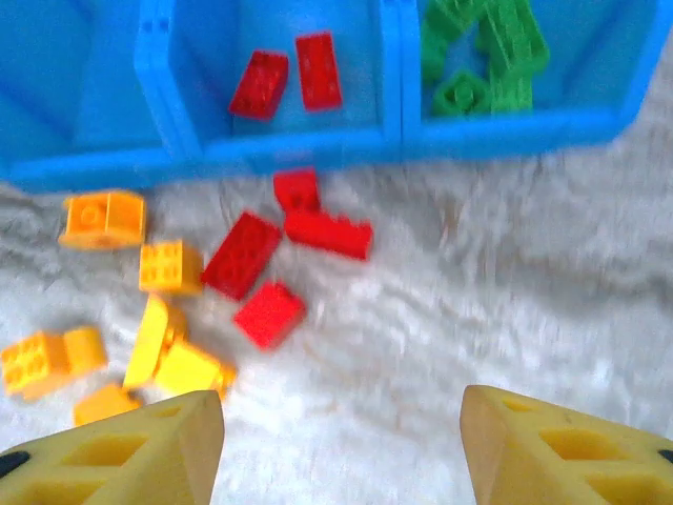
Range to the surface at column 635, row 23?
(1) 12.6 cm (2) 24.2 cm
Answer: 2
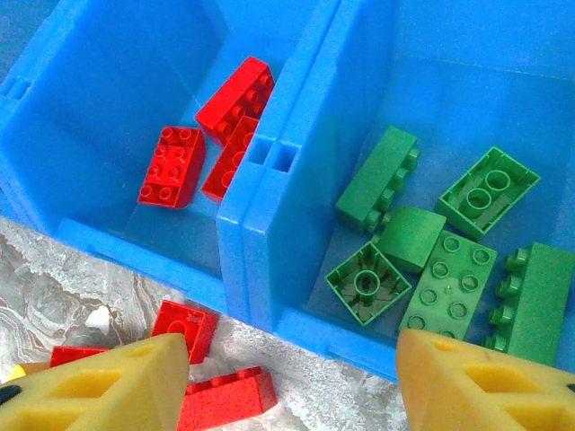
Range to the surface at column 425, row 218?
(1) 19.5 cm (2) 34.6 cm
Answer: 1
